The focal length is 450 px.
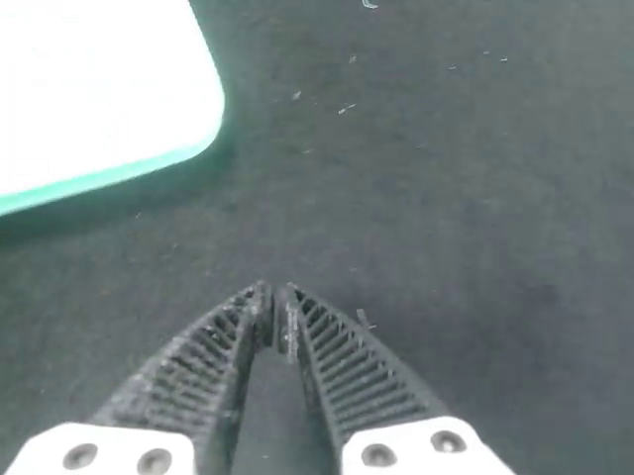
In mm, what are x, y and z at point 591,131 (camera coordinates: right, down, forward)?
(151, -54, 243)

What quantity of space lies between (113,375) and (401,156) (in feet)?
0.50

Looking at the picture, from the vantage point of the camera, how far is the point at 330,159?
205 millimetres

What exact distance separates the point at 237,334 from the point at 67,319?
0.09 m

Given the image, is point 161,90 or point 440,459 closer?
point 440,459

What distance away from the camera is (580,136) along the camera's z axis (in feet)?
0.79

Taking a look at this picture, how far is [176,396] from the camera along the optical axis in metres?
0.09

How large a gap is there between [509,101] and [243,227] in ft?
0.51

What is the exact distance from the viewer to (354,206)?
20.0 centimetres

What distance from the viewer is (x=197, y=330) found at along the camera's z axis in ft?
0.34

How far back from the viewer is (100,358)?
6.33 inches

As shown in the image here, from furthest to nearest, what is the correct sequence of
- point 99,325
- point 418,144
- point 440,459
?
point 418,144
point 99,325
point 440,459

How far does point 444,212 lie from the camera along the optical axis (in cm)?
20.9

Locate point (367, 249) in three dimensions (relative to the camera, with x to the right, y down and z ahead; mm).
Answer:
(24, 8, 195)

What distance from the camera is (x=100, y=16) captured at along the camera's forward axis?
202 millimetres

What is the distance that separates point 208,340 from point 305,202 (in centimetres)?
10.2

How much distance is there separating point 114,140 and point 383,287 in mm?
128

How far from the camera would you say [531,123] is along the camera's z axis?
0.24 m

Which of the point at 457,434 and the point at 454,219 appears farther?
the point at 454,219

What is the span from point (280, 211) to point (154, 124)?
0.213 feet

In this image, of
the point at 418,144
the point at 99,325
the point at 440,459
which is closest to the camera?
the point at 440,459

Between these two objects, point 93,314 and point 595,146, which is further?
point 595,146

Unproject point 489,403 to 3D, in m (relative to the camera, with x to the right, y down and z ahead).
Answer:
(0.073, 0.071, 0.186)
